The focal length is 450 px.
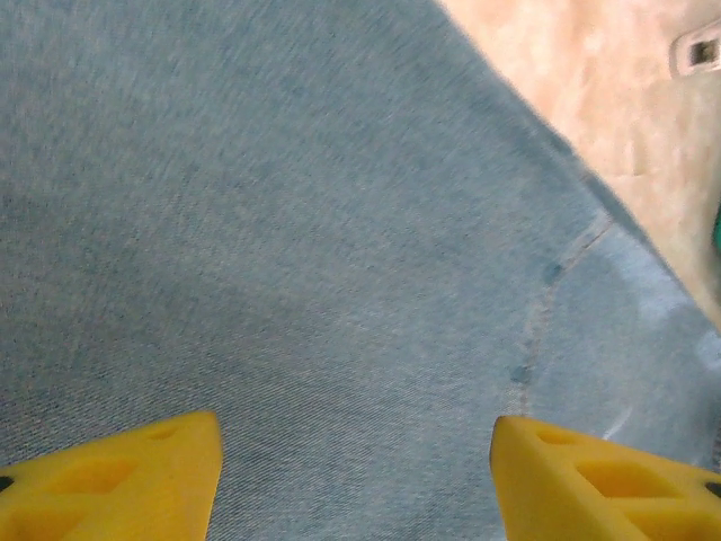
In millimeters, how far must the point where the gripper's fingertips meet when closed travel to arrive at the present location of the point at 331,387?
94

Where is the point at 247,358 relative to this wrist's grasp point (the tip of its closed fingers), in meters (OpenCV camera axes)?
(-0.040, -0.003, 0.070)

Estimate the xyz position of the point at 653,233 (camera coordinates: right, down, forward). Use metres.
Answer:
(0.246, -0.033, 0.358)

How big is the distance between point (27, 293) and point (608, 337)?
0.35 metres

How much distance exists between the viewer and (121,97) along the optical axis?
130 millimetres

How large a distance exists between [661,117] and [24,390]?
1.399 ft

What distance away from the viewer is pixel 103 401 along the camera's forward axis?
5.38 inches

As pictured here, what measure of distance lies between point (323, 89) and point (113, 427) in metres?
0.14

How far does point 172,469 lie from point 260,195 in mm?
106

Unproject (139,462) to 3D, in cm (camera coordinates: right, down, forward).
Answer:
(-3.4, 3.0, 7.0)

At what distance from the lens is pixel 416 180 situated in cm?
20.1

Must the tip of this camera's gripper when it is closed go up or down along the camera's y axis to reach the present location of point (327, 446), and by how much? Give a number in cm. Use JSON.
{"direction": "down", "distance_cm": 4.0}

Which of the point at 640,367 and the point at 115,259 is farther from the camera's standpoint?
the point at 640,367

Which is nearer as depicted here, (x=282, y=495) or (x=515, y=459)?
(x=515, y=459)

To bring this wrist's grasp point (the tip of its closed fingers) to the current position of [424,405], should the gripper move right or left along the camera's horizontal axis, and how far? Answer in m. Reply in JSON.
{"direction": "right", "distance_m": 0.035}

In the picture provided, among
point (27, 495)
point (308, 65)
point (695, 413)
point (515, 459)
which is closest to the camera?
point (27, 495)

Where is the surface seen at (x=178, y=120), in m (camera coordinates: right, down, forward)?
(-0.055, -0.049, 0.140)

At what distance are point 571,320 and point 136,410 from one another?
0.872 ft

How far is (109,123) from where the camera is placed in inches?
5.08

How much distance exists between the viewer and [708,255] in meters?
0.44

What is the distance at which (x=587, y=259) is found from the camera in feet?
0.97

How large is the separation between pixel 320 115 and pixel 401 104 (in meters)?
0.04

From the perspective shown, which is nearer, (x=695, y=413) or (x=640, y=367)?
(x=640, y=367)

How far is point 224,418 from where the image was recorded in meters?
0.16

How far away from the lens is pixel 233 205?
0.505 feet

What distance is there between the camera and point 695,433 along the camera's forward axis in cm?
46.7

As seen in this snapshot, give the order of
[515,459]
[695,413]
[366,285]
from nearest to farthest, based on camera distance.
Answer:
[515,459] → [366,285] → [695,413]
